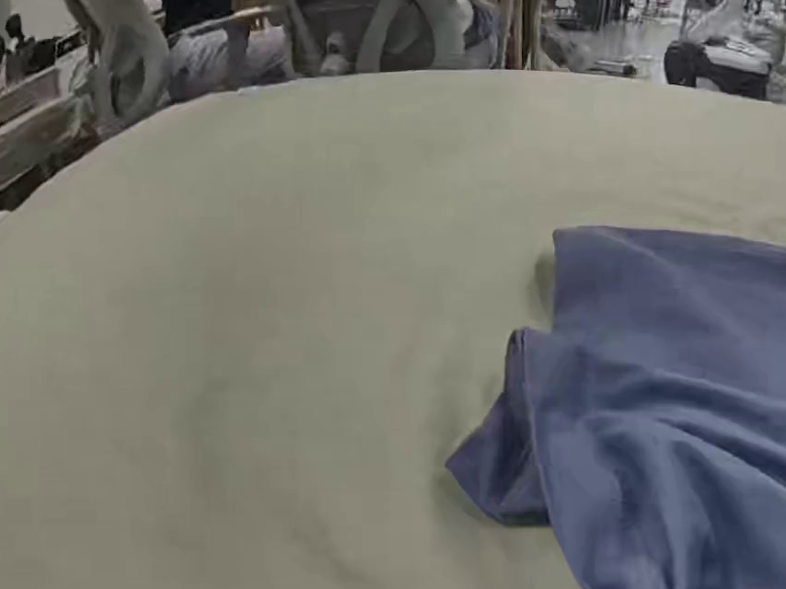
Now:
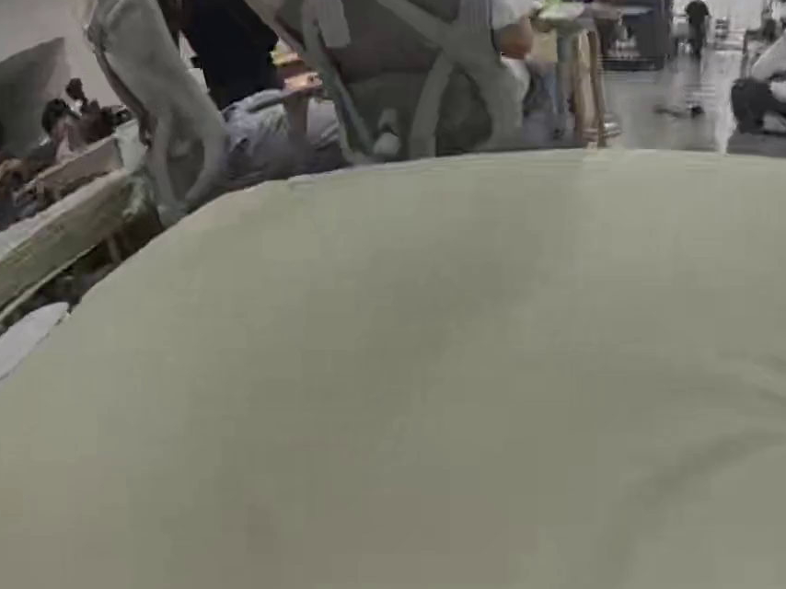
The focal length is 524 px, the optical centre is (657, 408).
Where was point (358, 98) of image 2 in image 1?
[310, 18]
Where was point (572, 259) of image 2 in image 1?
[511, 132]
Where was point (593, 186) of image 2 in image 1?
[531, 91]
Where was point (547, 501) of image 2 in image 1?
[488, 254]
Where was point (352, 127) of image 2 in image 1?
[299, 47]
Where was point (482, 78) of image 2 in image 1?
[431, 8]
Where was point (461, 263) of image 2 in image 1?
[413, 133]
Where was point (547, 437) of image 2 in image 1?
[489, 222]
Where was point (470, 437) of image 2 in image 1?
[424, 223]
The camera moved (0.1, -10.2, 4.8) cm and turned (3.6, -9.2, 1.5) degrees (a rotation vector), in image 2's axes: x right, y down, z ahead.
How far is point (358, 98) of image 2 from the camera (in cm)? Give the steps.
In image 1: (310, 18)
Lens distortion: too large to triangulate
Depth by eye: about 82.0 cm
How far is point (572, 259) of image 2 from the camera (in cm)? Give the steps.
In image 1: (511, 132)
Lens distortion: too large to triangulate
Depth by eye: about 41.6 cm
